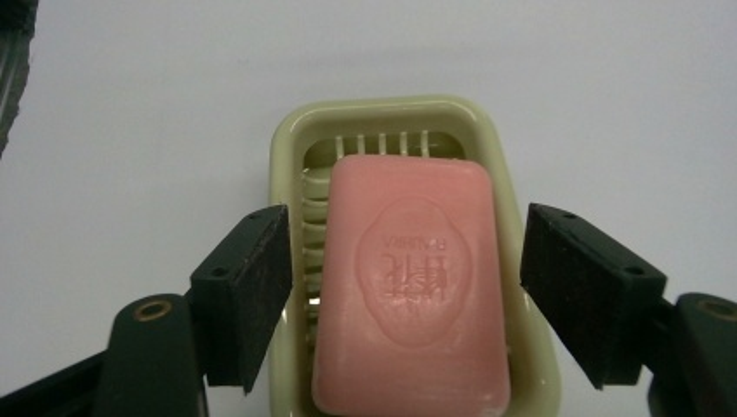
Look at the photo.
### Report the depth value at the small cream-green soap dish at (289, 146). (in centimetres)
13.7 centimetres.

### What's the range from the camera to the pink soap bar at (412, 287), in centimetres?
10.5 centimetres.

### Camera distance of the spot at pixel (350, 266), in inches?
4.2 inches.

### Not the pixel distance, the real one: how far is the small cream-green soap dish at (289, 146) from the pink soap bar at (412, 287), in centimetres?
6.8 centimetres.

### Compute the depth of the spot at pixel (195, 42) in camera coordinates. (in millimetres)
194 millimetres.

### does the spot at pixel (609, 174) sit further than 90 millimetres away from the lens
Yes.

